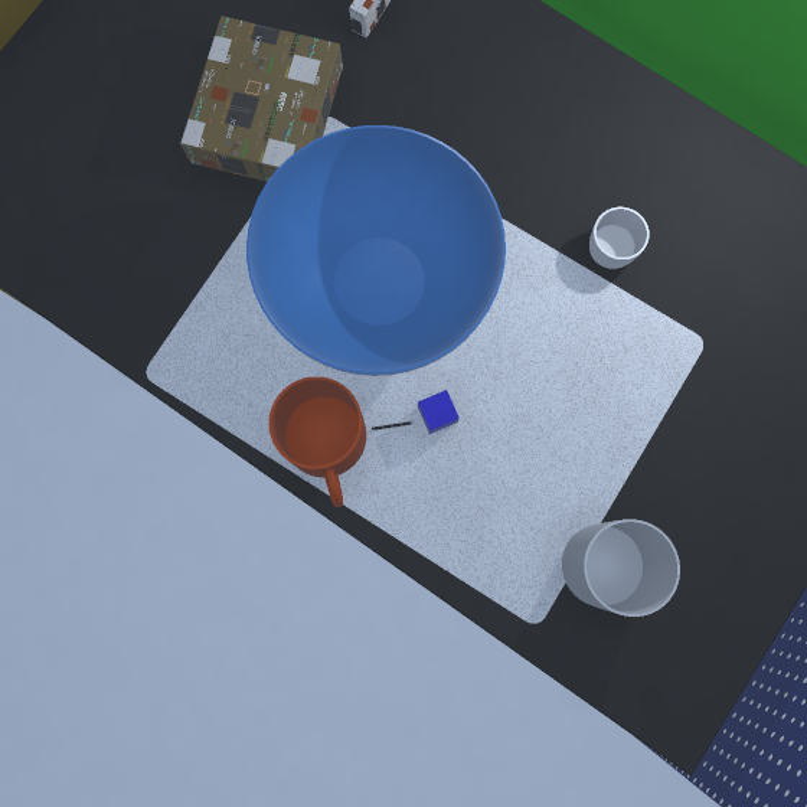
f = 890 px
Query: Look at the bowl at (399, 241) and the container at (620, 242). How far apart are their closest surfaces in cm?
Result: 12 centimeters
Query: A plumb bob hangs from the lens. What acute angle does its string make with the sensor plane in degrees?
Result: 81°
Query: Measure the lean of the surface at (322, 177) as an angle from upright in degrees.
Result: 29°
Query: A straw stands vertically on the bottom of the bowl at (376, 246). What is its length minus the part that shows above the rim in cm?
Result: 12 centimeters
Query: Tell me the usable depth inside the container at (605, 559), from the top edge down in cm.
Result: 12 centimeters
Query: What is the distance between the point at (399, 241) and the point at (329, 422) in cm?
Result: 22 centimeters
